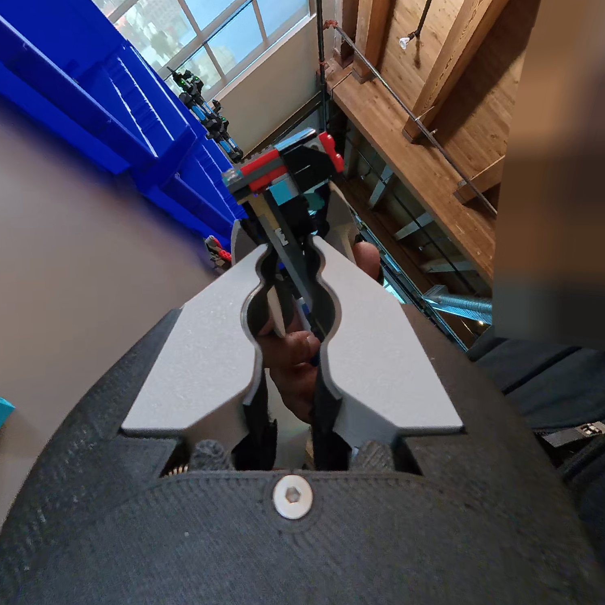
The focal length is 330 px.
Guess how far the spot at column 496, row 110 is from the lens. Answer in a sentence.

The depth is 3.417 m.

Guess how far the brown table located at column 30, row 246 is from the lens. Answer in a sentence.

The depth is 0.179 m.

Guess how far the long thin lego model located at column 283, row 209 is from the lens. Answer in a sentence.

The depth is 0.135 m.

Guess how far the spot at column 595, row 538 is from the lens. Answer in a sentence.

The depth is 0.192 m.

Guess how far the spot at column 64, row 163 is from the lens. Answer in a sentence.

The depth is 0.277 m.

